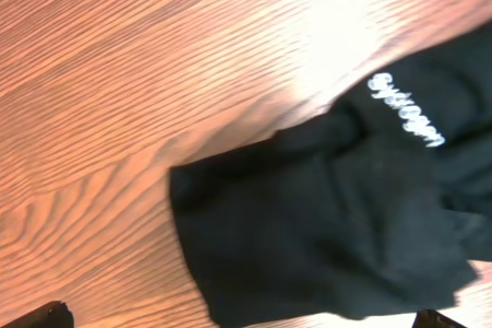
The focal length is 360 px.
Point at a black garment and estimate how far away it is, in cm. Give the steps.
Position in the image: (336, 218)
Edge pixels: (372, 75), (441, 306)
Span in the image = √((441 - 372)² + (306 - 75)²) = 241 px
Actual span ≈ 18.3 cm
Distance = focal length · actual span / span in the image = 360 · 18.3 / 241 = 27.3 cm
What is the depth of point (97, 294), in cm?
32.2
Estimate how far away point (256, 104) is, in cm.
27.3
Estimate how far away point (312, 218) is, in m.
0.265
